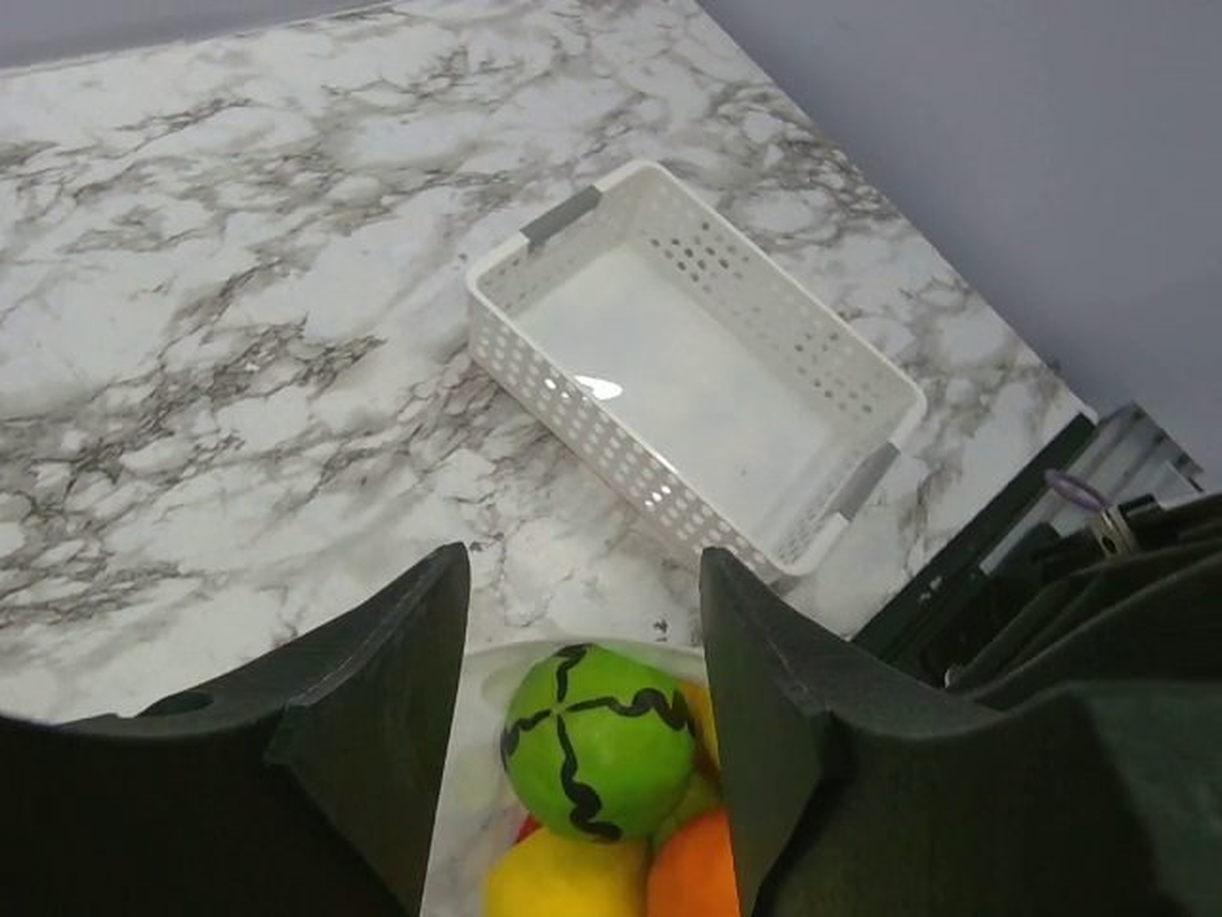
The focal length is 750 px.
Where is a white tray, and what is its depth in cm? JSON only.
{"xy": [718, 396], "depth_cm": 60.7}
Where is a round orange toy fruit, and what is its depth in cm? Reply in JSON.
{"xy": [694, 883], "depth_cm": 26.8}
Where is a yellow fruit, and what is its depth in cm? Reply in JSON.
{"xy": [548, 877], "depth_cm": 29.5}
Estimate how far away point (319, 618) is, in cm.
44.9
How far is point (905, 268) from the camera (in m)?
0.756
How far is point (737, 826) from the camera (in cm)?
10.6
